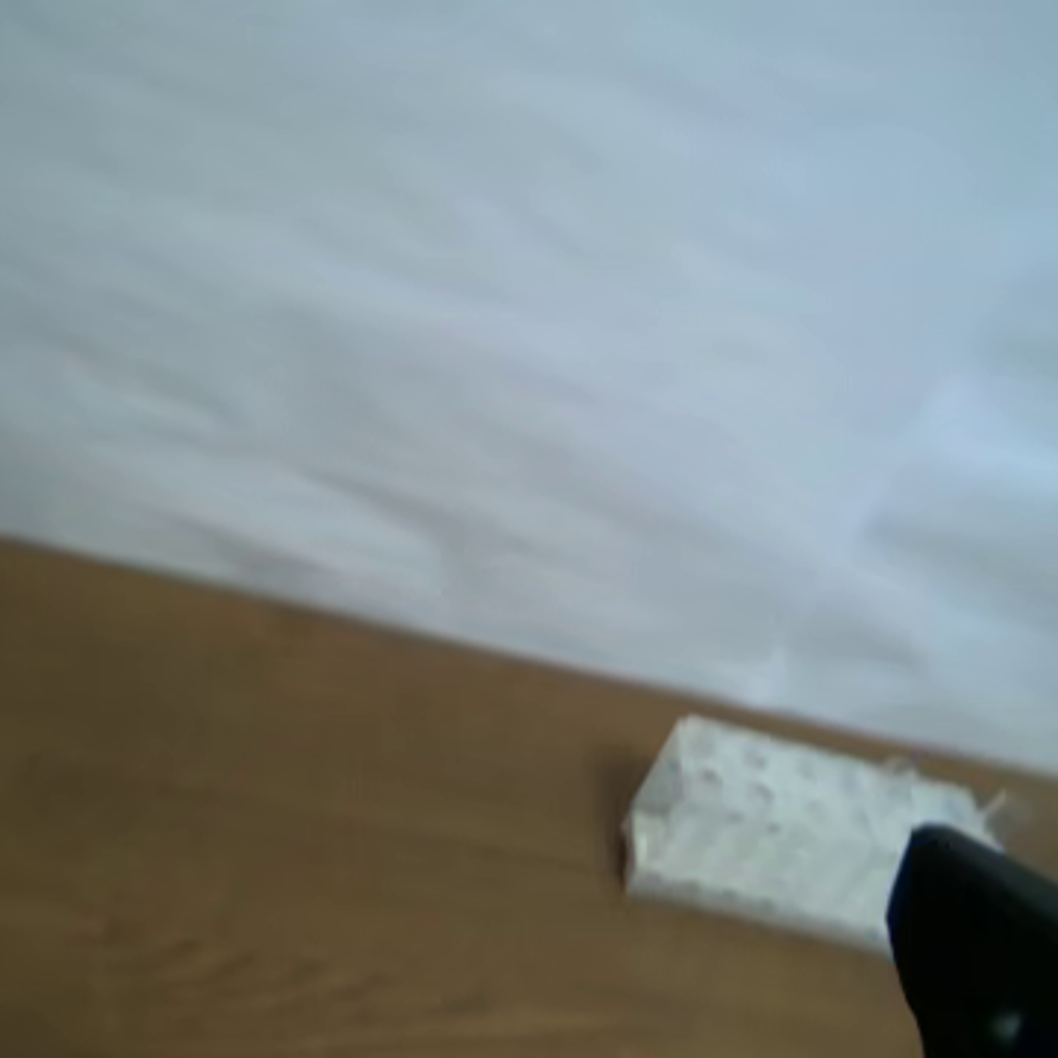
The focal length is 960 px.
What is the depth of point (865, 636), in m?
0.658
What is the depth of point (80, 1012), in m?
0.417
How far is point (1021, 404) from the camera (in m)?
0.558
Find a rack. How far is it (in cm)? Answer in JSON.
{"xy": [792, 833], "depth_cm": 50.2}
